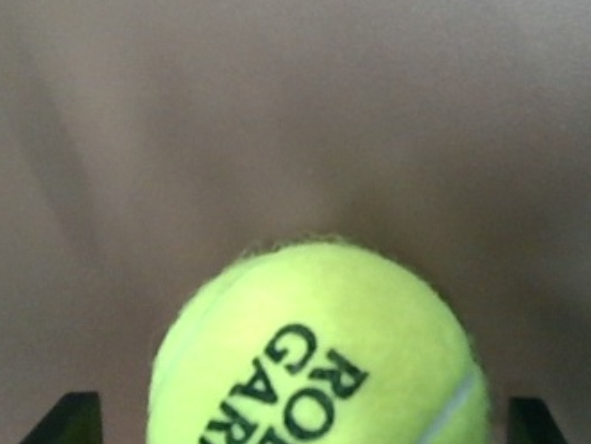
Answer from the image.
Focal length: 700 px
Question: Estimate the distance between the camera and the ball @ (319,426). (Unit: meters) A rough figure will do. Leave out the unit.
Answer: 0.12

